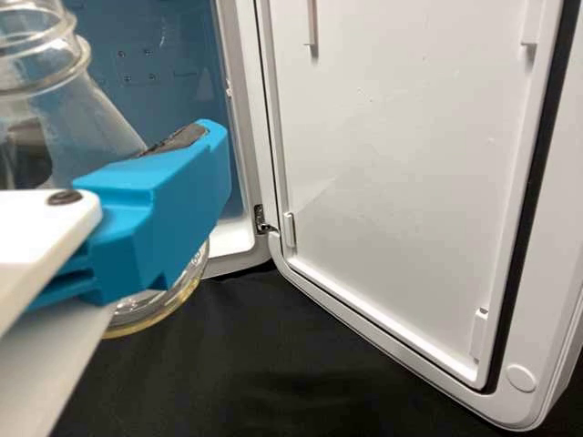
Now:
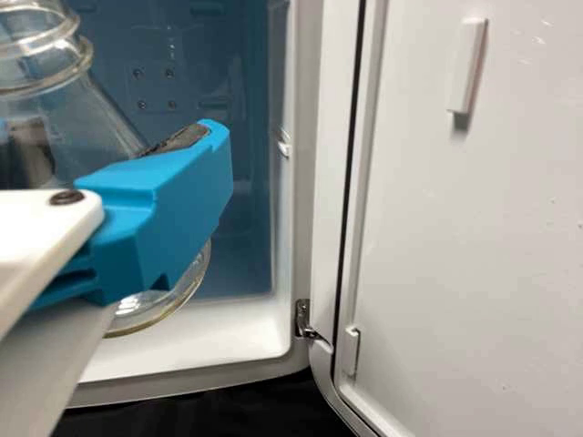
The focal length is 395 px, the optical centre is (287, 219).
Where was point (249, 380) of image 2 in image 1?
[228, 270]
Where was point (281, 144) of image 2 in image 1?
[226, 90]
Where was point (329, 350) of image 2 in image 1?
[278, 235]
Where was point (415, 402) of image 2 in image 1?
[327, 250]
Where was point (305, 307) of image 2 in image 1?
[261, 210]
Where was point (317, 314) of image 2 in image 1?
[268, 213]
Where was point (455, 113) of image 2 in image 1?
[310, 45]
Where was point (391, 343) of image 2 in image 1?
[309, 215]
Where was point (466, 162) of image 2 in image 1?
[321, 77]
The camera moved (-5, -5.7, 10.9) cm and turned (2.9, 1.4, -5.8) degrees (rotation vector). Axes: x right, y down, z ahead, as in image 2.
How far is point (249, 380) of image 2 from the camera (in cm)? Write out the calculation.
Same point in image 1: (228, 270)
Lens distortion: small
Corrected for the turn = (228, 270) rotated by (-2.9, -1.4, 5.8) degrees = (212, 284)
Disparity in y = 284 - 380 = -96 px
Pixels from centre = 284 - 219 = 65 px
Depth = (focal length * move down - pixels from centre * move ahead) / disparity = (395 * (-5.7) - 65 * 10.9) / (-96) = (-2251.5 - 708.5) / (-96) = -2960 / (-96) = 30.8 cm
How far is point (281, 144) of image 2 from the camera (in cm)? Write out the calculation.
Same point in image 1: (226, 90)
Lens distortion: small
Corrected for the turn = (226, 90) rotated by (-2.9, -1.4, 5.8) degrees = (229, 105)
Disparity in x = 229 - 281 = -52 px
Pixels from centre = 229 - 287 = -58 px
Depth = (focal length * move right - pixels from centre * move ahead) / disparity = (395 * (-5) - (-58) * 10.9) / (-52) = (-1975 - (-632.2)) / (-52) = -1342.8 / (-52) = 25.8 cm
